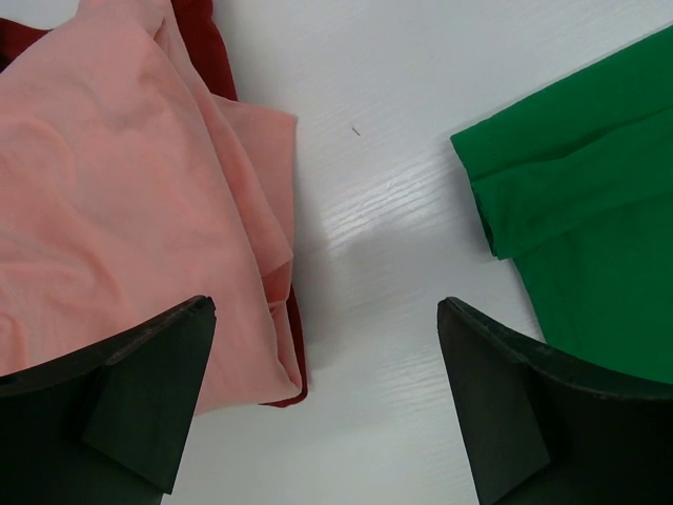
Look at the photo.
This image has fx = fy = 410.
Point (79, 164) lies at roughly 213 mm from the camera.
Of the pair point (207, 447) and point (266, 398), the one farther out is point (207, 447).
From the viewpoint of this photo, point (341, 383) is 258 mm away.
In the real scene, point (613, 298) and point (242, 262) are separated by 188 mm, point to point.
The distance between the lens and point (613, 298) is 209 mm.
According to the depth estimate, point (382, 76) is 226 mm from the camera.
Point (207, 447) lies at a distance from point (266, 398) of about 112 mm.
